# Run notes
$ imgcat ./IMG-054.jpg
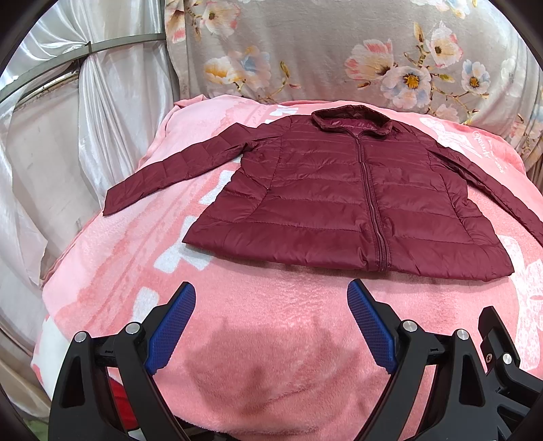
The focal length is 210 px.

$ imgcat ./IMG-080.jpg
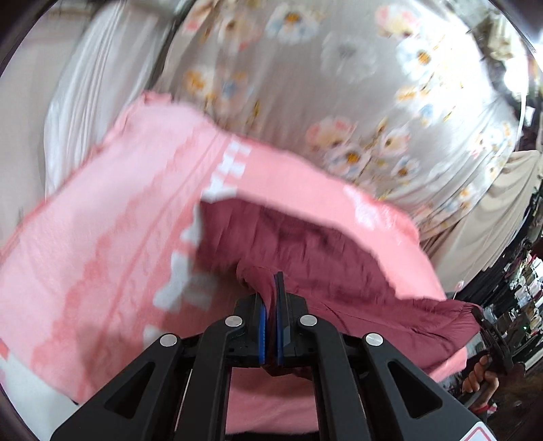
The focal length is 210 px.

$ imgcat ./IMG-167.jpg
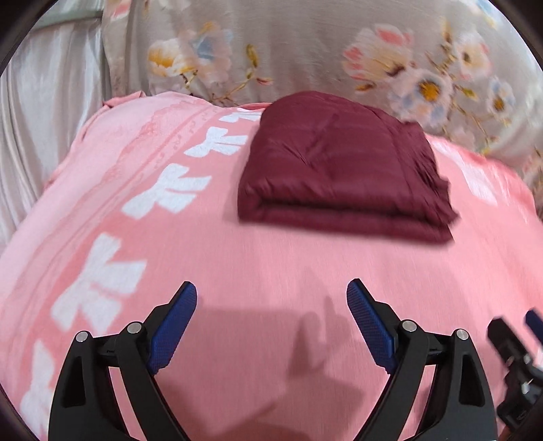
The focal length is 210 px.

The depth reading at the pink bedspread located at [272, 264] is 17.1 centimeters.
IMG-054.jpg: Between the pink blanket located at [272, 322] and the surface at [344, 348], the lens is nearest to the surface at [344, 348].
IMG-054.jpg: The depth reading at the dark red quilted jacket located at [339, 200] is 30.4 centimeters.
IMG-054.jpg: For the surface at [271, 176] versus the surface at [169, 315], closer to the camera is the surface at [169, 315].
